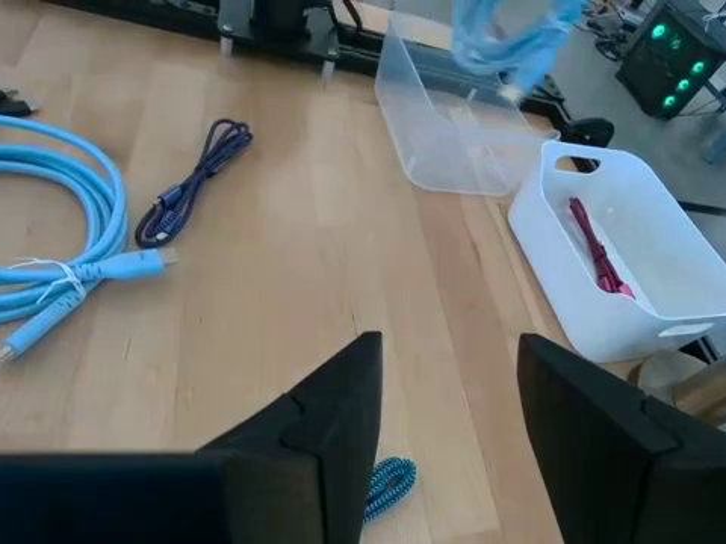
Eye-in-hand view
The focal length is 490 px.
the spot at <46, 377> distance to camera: 27.8 cm
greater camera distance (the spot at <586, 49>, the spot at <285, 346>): The spot at <586, 49>
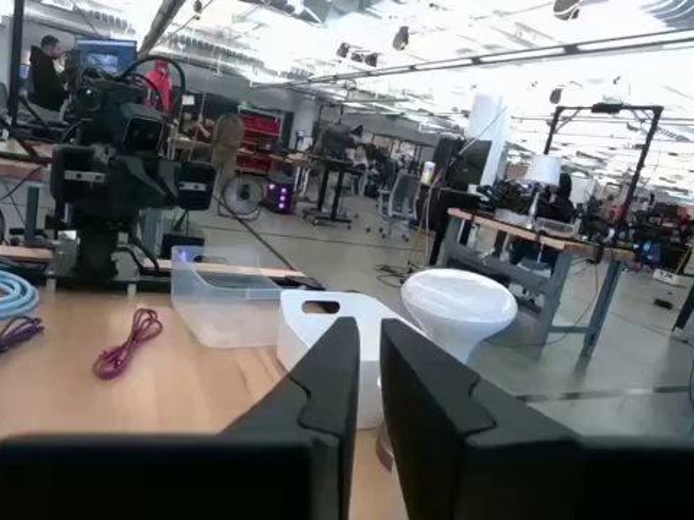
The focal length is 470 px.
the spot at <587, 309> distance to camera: 375.3 cm
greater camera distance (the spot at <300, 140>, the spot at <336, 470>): The spot at <300, 140>
